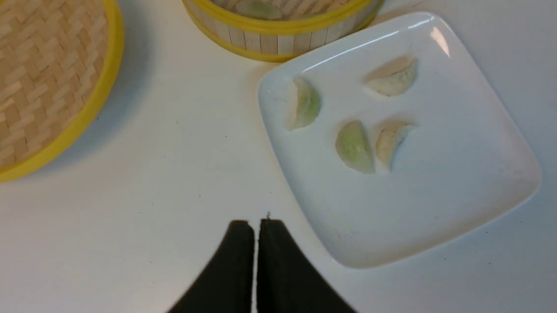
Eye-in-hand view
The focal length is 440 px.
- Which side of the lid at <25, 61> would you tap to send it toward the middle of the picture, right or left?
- left
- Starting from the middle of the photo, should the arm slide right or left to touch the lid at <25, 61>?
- left
